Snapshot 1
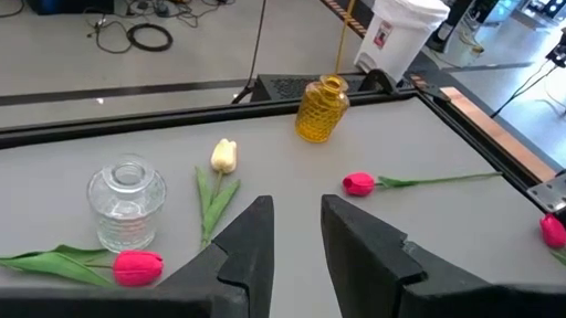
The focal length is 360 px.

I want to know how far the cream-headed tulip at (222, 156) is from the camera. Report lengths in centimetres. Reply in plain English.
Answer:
About 47 centimeters.
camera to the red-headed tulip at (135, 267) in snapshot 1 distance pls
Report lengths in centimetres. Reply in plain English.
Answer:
Roughly 33 centimeters.
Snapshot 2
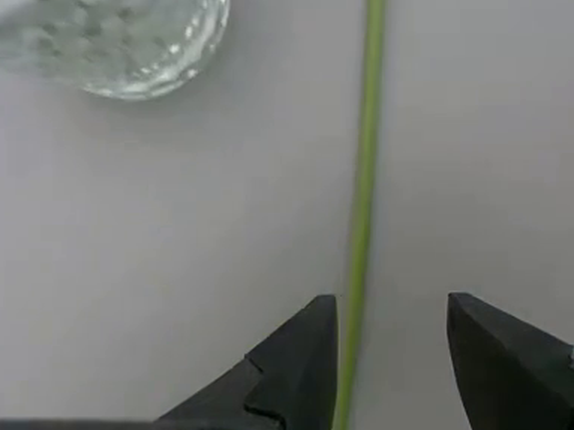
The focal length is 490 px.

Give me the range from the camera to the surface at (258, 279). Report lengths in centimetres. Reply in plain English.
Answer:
Around 15 centimeters.
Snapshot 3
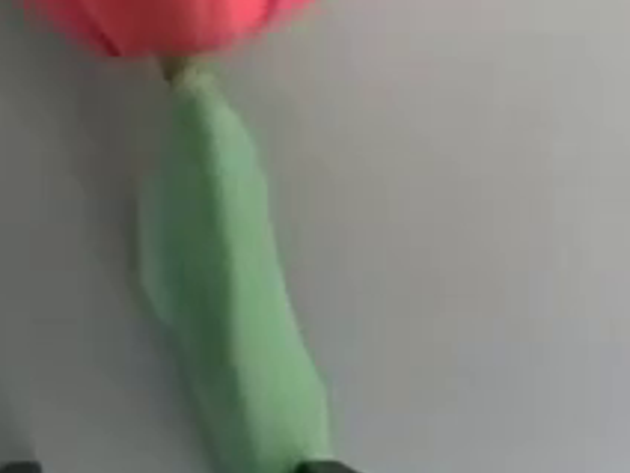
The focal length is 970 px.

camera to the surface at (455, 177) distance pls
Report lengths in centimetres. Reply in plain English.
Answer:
Its depth is about 11 centimeters.
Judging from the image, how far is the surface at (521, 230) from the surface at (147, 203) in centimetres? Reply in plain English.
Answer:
Close to 4 centimeters.
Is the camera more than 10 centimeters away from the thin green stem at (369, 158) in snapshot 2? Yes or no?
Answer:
Yes
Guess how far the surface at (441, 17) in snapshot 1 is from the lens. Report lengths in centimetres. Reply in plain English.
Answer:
It's 224 centimeters away.
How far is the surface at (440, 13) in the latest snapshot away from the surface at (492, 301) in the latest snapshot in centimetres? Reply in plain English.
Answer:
The distance is about 3 centimeters.
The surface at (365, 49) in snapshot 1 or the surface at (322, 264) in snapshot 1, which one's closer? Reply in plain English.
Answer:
It looks like the surface at (322, 264) in snapshot 1 is nearer.
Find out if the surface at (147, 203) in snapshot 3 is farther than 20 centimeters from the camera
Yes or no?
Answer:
No
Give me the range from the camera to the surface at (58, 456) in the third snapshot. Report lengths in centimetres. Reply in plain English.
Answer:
Close to 10 centimeters.
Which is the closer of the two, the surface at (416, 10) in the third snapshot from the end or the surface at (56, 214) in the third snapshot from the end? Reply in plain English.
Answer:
Going with the surface at (56, 214) in the third snapshot from the end.
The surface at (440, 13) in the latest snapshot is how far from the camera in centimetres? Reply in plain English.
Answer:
10 centimeters from the camera.
